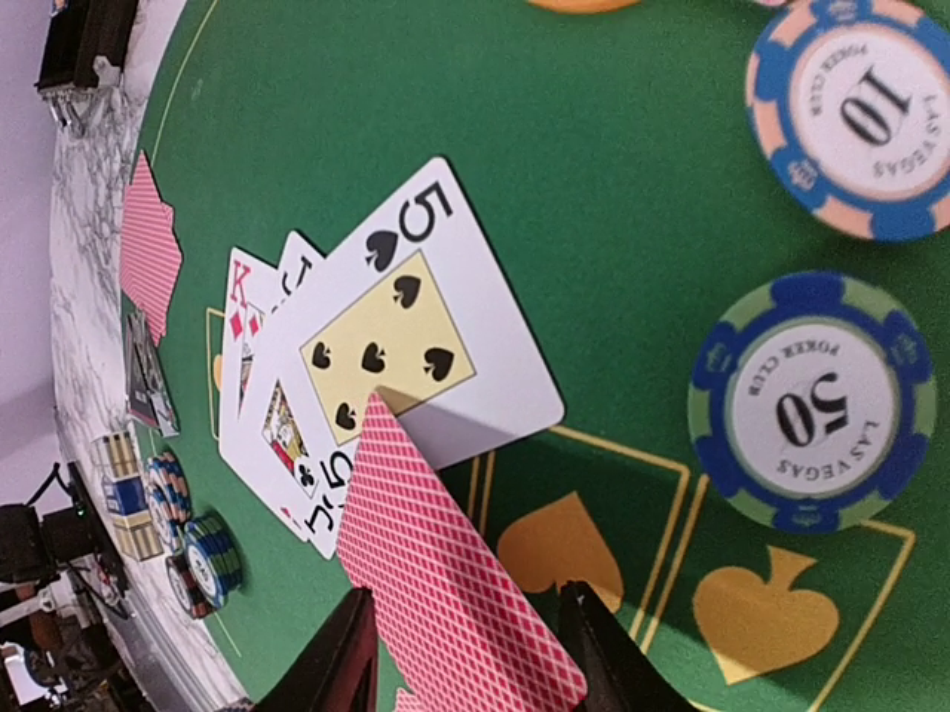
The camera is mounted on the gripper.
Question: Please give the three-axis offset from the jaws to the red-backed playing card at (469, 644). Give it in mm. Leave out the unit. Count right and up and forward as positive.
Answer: (0, -8, -3)

